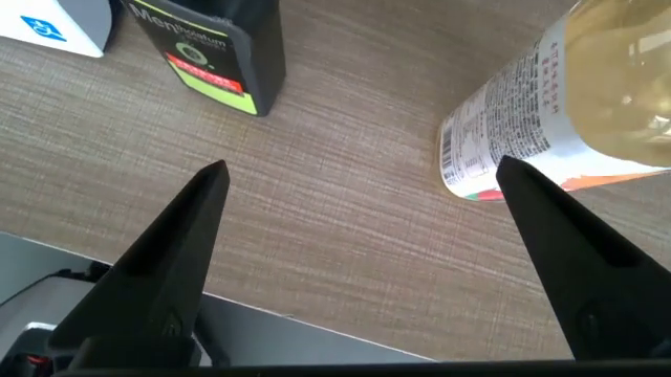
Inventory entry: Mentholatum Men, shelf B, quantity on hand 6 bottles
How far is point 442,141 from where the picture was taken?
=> 22.8 centimeters
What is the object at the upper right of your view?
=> It is a clear bottle of yellowish liquid with a printed label.
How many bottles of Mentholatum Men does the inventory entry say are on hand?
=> 6 bottles
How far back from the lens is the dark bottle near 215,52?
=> 16.2 centimeters
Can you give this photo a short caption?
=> Gripper over a tabletop with bottles
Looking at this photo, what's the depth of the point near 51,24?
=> 19.9 centimeters
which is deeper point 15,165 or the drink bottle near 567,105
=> Point 15,165
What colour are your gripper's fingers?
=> Black
